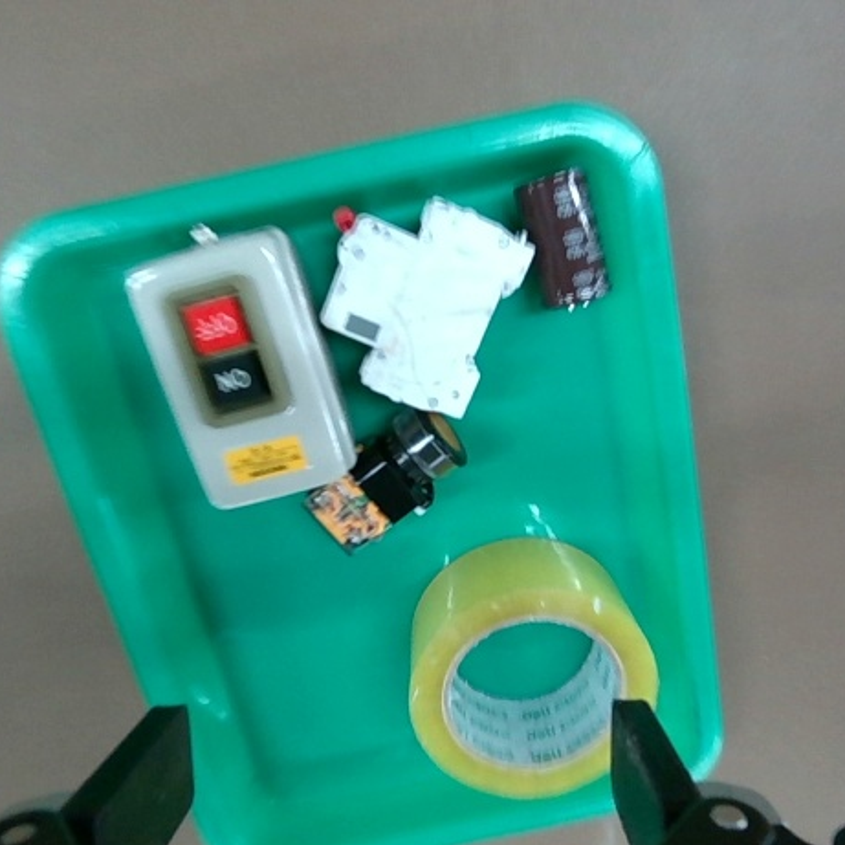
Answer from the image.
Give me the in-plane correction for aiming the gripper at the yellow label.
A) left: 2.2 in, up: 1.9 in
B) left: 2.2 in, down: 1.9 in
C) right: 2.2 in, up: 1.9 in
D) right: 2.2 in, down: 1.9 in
A) left: 2.2 in, up: 1.9 in
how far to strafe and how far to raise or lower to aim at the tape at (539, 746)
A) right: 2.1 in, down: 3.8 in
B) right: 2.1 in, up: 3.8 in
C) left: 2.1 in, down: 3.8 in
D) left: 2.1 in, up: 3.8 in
A) right: 2.1 in, down: 3.8 in
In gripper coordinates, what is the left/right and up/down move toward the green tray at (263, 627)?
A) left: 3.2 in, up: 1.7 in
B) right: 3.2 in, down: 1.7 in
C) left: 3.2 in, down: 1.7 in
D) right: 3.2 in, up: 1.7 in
C) left: 3.2 in, down: 1.7 in
